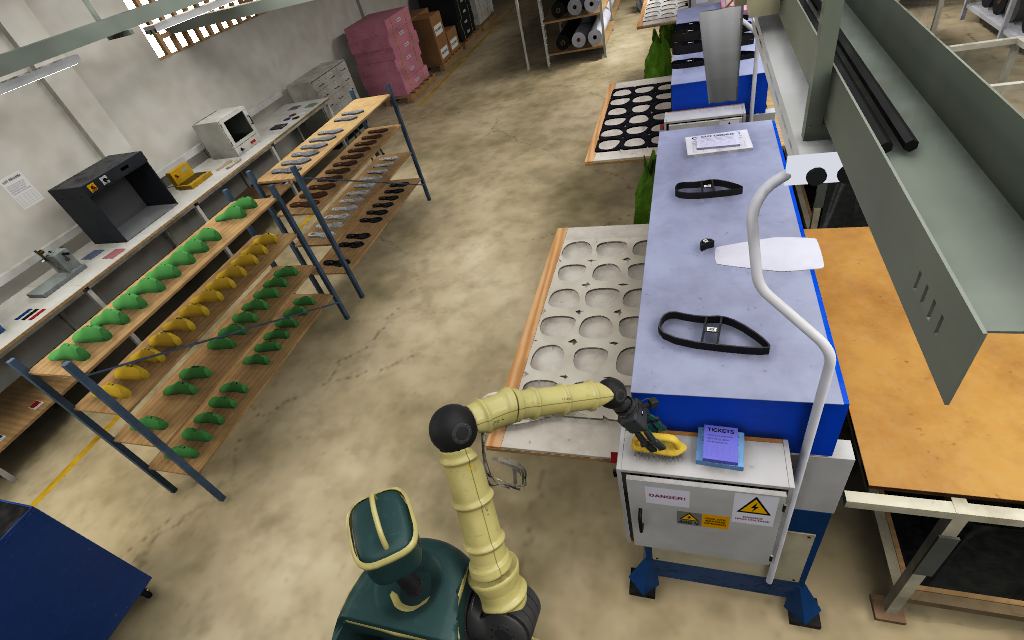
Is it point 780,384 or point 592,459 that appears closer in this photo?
point 780,384

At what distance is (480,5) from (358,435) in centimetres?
1207.8

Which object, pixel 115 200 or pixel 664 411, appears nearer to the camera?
pixel 664 411

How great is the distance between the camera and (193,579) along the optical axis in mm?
3041

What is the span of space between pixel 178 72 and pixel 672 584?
24.457 feet

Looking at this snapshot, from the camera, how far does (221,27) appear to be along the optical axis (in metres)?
6.757

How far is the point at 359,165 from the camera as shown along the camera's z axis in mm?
4872

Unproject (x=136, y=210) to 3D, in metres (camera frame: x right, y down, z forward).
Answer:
(-4.042, -1.179, 5.469)

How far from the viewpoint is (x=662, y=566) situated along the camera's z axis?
2.340m

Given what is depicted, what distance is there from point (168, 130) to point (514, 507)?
20.214 ft

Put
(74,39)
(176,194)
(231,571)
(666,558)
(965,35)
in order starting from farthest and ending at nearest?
(965,35) > (176,194) > (74,39) > (231,571) > (666,558)

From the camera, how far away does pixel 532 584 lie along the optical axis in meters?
2.597

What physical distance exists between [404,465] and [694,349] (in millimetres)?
2295

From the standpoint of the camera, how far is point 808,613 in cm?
218.3

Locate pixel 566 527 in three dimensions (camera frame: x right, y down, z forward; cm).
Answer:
(29.8, 113.5, 277.8)

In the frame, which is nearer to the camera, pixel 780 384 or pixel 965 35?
pixel 780 384

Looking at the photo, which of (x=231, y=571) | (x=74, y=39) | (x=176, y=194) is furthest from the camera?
(x=176, y=194)

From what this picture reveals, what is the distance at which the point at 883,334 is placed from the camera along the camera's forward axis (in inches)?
84.43

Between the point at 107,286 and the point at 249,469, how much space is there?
3.413 meters

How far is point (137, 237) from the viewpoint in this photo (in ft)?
16.384

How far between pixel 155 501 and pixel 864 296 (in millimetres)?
4505

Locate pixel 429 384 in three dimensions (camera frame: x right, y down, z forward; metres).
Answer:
(-0.620, 0.485, 3.820)

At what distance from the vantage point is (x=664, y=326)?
1.726 m
